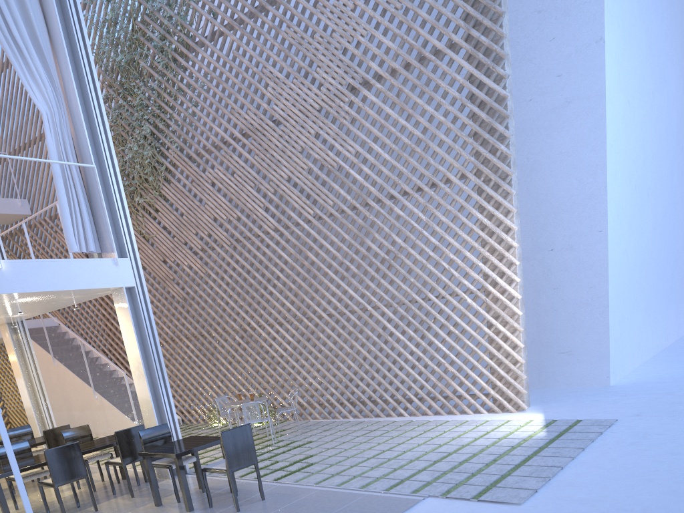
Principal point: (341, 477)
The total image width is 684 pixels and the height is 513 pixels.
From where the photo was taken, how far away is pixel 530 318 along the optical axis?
4819 mm

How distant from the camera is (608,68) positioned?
4018 millimetres

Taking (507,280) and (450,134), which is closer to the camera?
(507,280)

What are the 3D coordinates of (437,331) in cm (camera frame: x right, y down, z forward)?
(74, -112, 422)

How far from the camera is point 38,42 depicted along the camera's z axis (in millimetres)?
2990

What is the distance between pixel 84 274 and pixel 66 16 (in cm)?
138

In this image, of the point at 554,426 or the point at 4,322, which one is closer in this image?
the point at 554,426

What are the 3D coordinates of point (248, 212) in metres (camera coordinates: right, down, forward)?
(-0.81, -2.31, 4.79)

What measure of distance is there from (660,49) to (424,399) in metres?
4.23

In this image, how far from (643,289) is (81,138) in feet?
16.1

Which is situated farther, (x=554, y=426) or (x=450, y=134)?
(x=450, y=134)

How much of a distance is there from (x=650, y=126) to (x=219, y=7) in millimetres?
3961

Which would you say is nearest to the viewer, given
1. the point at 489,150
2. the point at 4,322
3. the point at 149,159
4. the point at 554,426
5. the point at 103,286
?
the point at 103,286

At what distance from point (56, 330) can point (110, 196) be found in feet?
13.1

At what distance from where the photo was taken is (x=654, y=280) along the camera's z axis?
5654 millimetres

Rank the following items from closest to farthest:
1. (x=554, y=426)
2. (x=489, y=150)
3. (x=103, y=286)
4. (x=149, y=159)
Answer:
(x=103, y=286), (x=554, y=426), (x=489, y=150), (x=149, y=159)

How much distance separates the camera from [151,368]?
3.54 m

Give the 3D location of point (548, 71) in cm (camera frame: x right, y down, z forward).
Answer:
(157, -309, 418)

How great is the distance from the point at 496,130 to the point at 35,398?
165 inches

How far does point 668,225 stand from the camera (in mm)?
6006

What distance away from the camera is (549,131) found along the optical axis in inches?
169

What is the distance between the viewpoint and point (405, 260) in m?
4.18

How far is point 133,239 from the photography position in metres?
3.35
